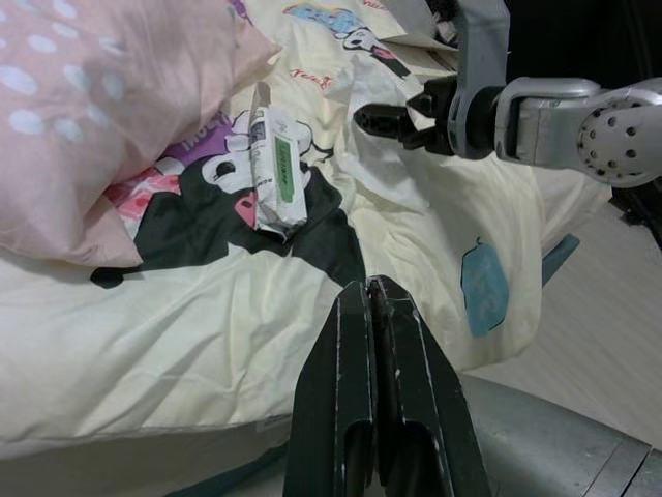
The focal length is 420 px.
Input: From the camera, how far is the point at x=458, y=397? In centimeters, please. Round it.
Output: Looks like 7 centimeters.
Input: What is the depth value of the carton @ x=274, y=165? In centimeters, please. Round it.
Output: The carton @ x=274, y=165 sits about 35 centimeters away.
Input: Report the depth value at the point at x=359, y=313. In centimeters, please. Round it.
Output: Around 9 centimeters.
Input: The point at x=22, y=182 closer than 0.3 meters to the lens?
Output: Yes
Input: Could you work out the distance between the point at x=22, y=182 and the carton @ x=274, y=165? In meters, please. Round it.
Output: It's about 0.18 meters.
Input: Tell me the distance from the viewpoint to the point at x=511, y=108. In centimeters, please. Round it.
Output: 30 centimeters or so.
